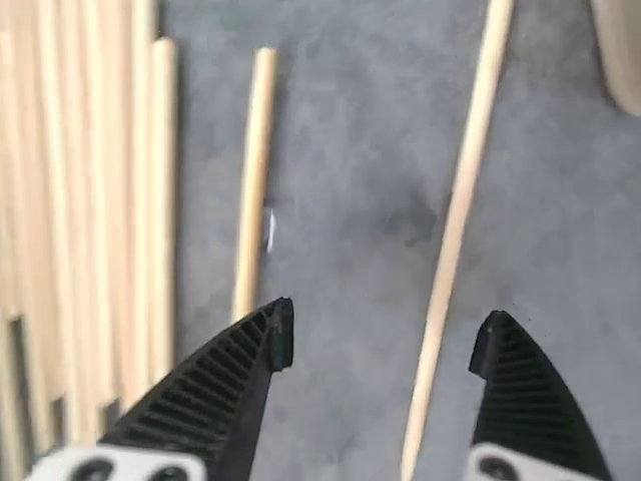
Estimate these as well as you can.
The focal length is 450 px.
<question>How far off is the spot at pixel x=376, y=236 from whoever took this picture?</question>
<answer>0.146 meters</answer>
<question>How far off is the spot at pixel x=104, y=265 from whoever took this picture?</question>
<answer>0.146 meters</answer>
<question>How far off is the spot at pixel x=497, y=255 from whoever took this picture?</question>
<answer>0.149 meters</answer>
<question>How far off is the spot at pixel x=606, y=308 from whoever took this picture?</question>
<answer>0.155 meters</answer>
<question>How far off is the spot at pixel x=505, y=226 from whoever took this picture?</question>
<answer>0.146 meters</answer>
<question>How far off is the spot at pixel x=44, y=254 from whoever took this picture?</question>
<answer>0.144 meters</answer>
